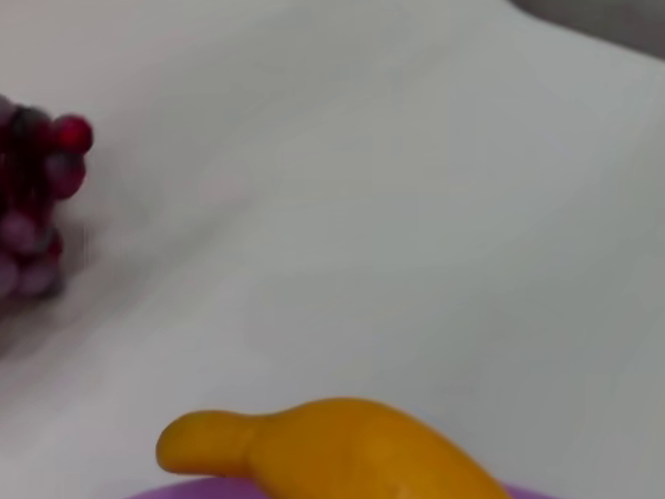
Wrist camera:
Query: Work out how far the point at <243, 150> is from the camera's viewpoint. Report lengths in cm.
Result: about 46.5 centimeters
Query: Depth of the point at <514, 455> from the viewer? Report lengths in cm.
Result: about 32.9 centimeters
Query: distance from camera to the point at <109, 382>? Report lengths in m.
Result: about 0.358 meters
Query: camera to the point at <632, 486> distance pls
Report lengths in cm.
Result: about 32.1 centimeters
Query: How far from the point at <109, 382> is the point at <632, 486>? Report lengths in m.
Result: about 0.194 meters
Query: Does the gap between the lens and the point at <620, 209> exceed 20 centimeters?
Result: yes
